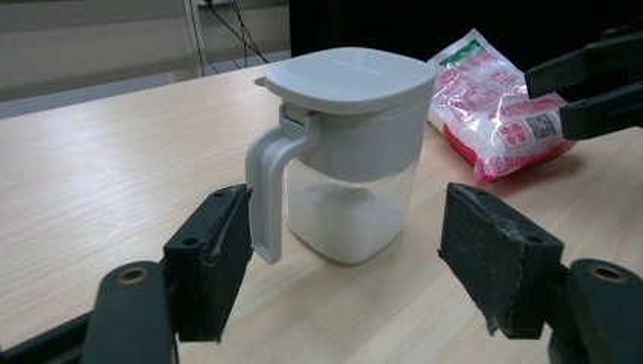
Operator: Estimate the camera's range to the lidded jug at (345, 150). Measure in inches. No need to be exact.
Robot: 6
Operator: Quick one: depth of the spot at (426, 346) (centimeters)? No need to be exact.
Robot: 17
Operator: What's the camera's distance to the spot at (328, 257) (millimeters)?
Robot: 216
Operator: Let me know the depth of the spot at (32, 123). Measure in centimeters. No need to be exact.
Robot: 37
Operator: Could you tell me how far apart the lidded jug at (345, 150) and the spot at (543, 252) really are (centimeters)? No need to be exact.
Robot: 10
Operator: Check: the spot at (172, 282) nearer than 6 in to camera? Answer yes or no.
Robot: Yes.
